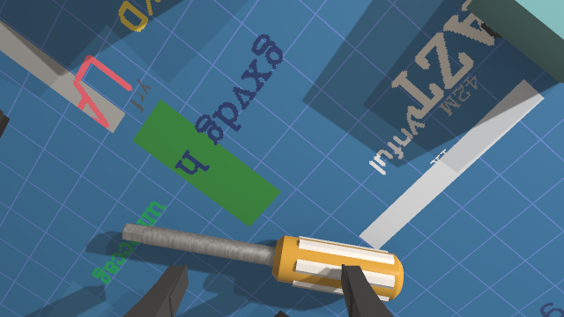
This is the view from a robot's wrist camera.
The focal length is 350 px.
Operator: Tell me how far into the scene the screwdriver near (288,258) sits, measured from the camera. Answer in cm. No need to be exact.
Robot: About 15 cm
Operator: How far does the camera sit from the point at (52,242), in cm? No need to be exact.
Robot: About 18 cm
Operator: the point at (327,0) or the point at (76,100) nearer to camera
Robot: The point at (327,0)
Operator: Where along the depth axis is the point at (502,77), counting from the camera, in cm? No need to be exact.
Robot: About 14 cm
Operator: What's the distance from my viewpoint to the point at (517,313), in cm? No need to be exact.
Robot: About 17 cm
Operator: the depth at the point at (242,147), in cm? No need to be exact.
Robot: About 16 cm
